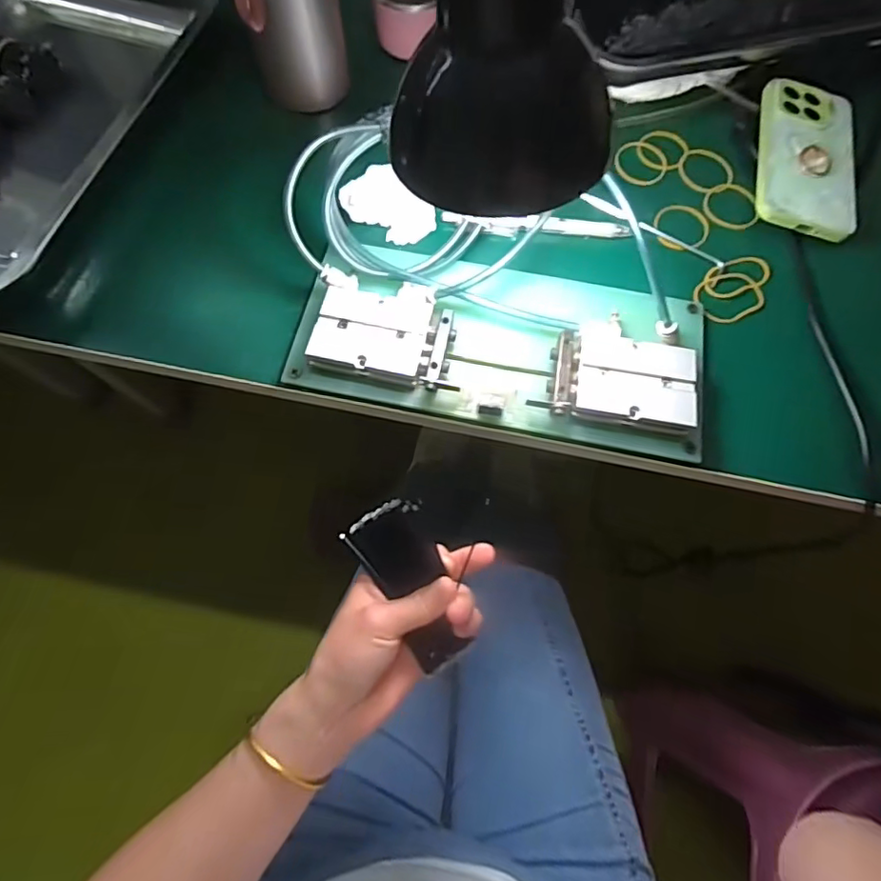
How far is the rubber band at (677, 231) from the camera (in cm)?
44.9
